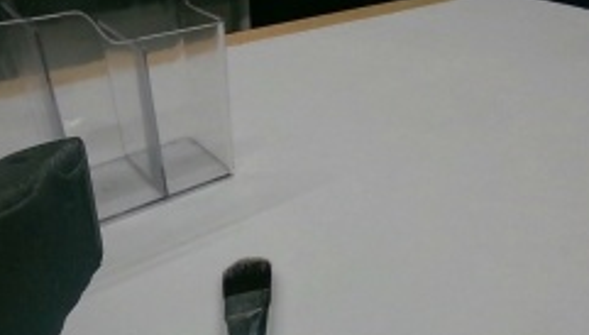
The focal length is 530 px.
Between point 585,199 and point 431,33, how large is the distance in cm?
30.8

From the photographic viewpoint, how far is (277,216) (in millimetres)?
268

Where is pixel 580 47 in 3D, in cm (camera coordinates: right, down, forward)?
(27.4, -11.5, 49.3)

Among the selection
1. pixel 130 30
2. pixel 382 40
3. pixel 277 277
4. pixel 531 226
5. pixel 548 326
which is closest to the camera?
pixel 548 326

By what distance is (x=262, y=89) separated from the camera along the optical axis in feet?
1.35

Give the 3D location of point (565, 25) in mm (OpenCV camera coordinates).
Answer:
(293, -153, 558)

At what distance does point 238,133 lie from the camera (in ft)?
1.15

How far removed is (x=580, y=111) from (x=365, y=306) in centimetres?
25.8

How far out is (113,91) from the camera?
0.24 metres

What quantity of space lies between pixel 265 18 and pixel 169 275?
2.46 m

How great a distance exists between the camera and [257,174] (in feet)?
0.99

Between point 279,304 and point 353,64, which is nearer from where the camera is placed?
point 279,304

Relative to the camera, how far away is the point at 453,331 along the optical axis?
0.655 feet

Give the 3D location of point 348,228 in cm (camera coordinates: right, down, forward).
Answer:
(2.7, 3.0, 25.9)

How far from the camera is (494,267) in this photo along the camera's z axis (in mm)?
230

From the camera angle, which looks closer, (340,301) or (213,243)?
(340,301)

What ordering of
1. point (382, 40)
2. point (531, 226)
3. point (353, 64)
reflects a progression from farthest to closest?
point (382, 40) > point (353, 64) > point (531, 226)

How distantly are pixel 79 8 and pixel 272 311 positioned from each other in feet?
0.59

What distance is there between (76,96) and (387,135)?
190 mm

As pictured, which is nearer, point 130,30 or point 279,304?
point 279,304

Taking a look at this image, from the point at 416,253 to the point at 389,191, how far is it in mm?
52

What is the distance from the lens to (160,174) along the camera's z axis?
271 millimetres

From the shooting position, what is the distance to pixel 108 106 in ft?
0.79
